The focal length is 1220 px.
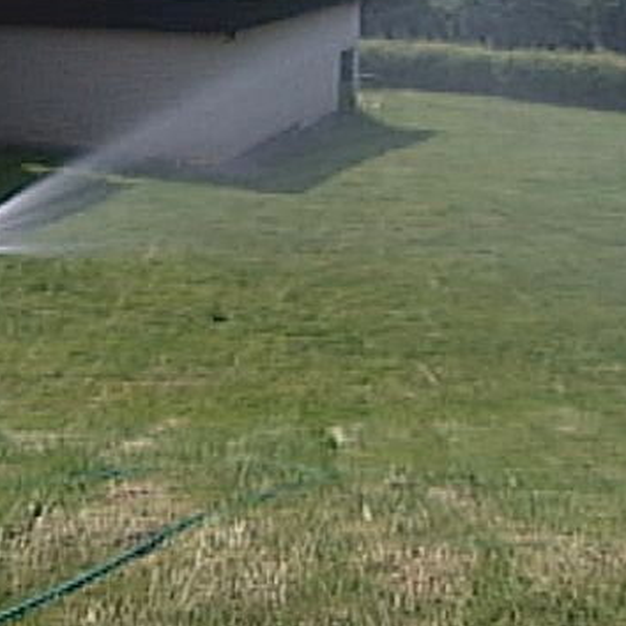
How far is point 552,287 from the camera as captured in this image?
9143 millimetres

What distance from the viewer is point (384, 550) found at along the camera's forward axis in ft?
9.53

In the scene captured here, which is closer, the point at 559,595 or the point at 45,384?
the point at 559,595

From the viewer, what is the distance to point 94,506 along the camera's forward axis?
3189 millimetres

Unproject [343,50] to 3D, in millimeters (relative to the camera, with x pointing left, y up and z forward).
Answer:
(-432, 3660, 16811)

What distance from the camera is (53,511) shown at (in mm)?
3135

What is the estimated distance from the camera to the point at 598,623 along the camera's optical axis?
2571 mm

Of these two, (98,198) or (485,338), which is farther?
(98,198)

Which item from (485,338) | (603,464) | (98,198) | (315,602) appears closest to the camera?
(315,602)

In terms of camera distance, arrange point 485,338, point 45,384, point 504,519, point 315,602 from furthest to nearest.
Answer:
point 485,338
point 45,384
point 504,519
point 315,602

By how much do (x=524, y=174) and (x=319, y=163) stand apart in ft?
8.21

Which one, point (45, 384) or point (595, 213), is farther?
point (595, 213)

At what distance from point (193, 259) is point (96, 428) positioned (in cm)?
374

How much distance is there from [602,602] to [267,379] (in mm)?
4242

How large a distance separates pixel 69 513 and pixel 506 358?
4.68 meters

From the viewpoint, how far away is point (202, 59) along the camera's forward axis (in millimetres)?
12609

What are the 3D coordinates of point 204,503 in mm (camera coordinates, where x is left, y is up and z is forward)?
(290, -506, 3273)

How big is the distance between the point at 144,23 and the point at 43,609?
1060 cm

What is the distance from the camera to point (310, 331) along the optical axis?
25.3 ft

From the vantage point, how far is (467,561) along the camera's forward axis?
9.34ft

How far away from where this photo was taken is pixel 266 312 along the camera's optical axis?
8.04 meters

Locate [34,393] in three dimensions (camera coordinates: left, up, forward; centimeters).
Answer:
(145, -42, 632)

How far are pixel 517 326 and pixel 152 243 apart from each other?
120 inches
